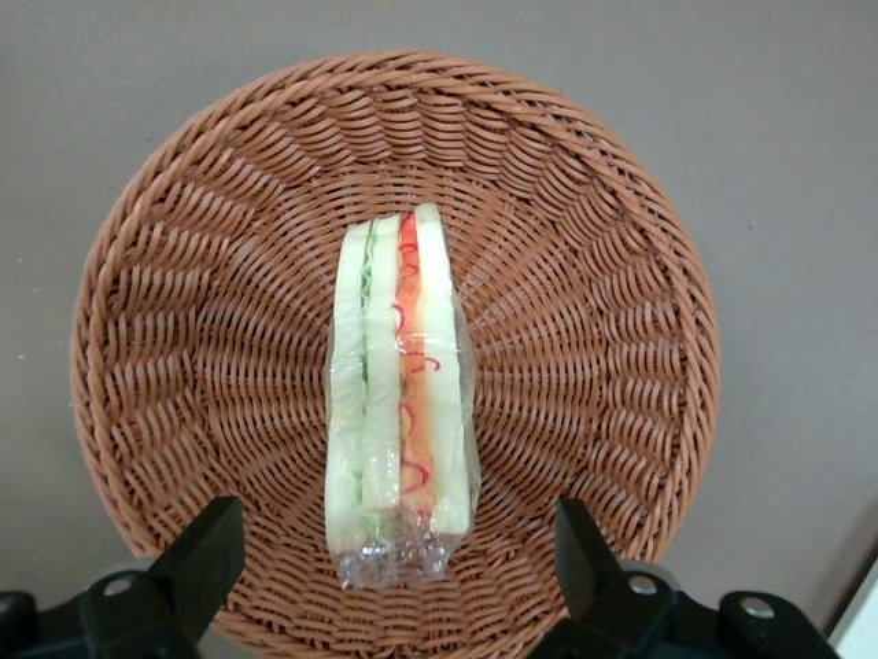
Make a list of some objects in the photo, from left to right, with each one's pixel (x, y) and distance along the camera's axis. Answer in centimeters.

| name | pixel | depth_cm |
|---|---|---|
| brown wicker basket | [202, 312] | 27.8 |
| wrapped sandwich | [402, 482] | 17.4 |

